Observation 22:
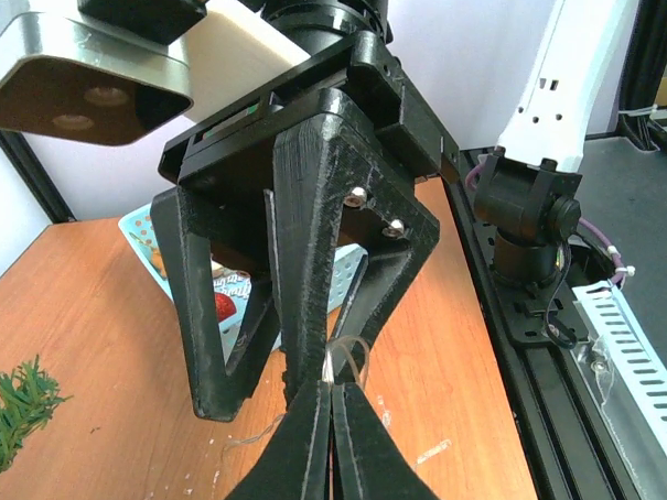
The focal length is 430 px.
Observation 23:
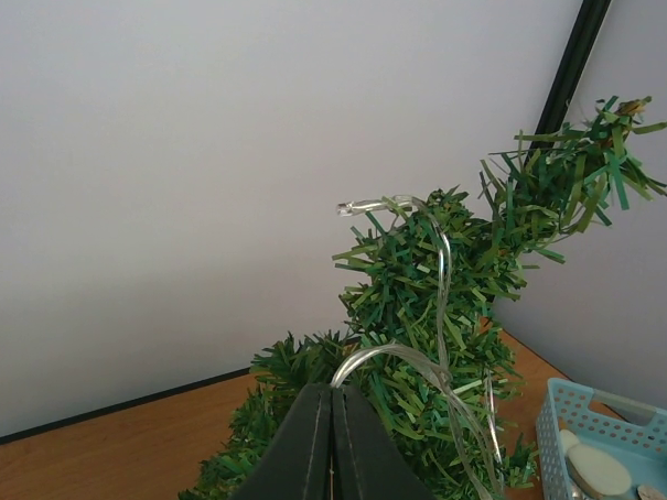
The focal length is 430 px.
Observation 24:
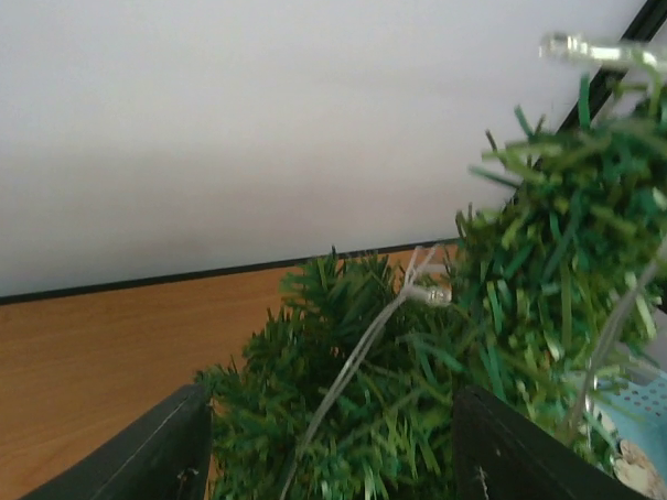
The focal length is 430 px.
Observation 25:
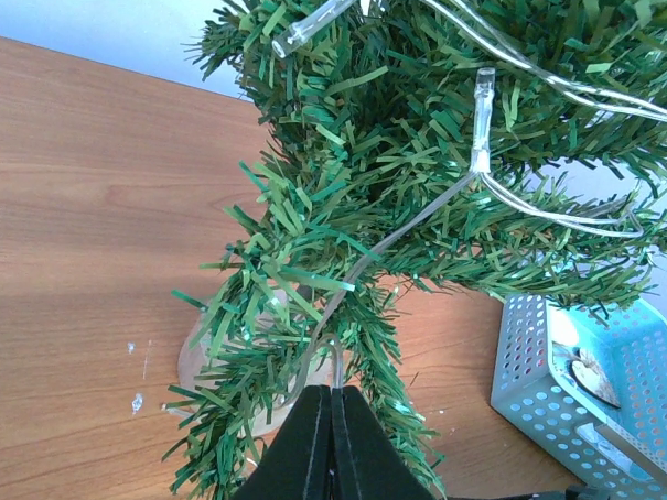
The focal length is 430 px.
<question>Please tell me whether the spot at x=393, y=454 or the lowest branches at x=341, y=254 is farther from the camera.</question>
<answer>lowest branches at x=341, y=254</answer>
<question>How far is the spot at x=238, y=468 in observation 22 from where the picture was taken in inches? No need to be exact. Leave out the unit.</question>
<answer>15</answer>
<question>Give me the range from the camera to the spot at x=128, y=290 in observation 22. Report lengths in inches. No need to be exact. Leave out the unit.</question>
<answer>23</answer>
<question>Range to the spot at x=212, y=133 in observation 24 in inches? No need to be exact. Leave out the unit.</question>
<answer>19</answer>
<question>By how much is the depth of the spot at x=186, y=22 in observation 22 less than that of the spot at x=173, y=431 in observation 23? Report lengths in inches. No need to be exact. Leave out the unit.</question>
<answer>18</answer>
